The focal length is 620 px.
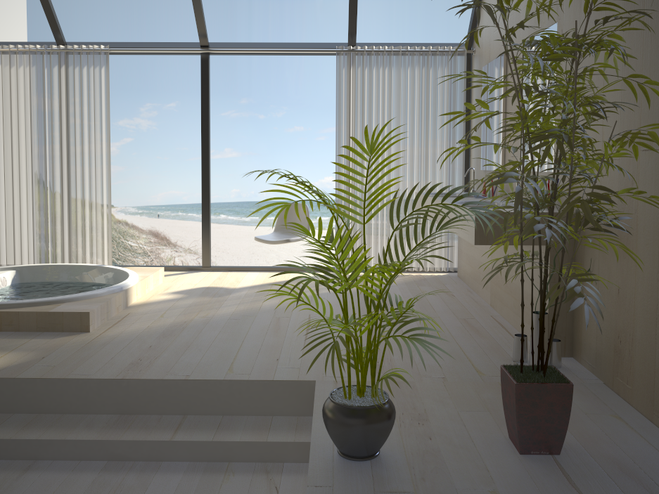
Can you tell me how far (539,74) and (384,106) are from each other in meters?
3.60

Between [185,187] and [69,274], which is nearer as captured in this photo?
[69,274]

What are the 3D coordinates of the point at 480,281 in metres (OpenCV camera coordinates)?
(1.17, 0.27, 4.88)

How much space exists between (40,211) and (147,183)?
32.3 ft

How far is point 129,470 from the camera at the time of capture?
268 centimetres

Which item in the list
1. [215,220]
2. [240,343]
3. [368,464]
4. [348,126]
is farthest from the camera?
[215,220]

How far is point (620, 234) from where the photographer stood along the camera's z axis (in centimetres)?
277

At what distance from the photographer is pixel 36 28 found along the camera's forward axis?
13.6m

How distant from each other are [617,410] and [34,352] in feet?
9.49

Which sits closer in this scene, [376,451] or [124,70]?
[376,451]

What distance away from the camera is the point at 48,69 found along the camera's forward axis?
18.5 ft

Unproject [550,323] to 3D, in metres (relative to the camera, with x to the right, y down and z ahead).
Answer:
(1.17, 0.40, 3.35)

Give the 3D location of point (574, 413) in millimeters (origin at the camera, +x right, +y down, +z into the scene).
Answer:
(1010, 683, 2625)

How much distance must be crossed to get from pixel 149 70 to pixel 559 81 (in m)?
14.5

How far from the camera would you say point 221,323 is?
4.03m

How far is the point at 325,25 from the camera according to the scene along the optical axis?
15.5 metres

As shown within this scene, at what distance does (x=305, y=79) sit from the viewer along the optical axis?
15724 millimetres

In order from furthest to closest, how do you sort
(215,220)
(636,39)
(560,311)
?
(215,220) → (560,311) → (636,39)

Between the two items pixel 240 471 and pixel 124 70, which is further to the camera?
pixel 124 70

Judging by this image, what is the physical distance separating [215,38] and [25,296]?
39.7ft

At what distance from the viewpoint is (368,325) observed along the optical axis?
2.12 m

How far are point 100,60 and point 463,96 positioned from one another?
3336 millimetres

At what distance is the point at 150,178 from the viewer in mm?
15376
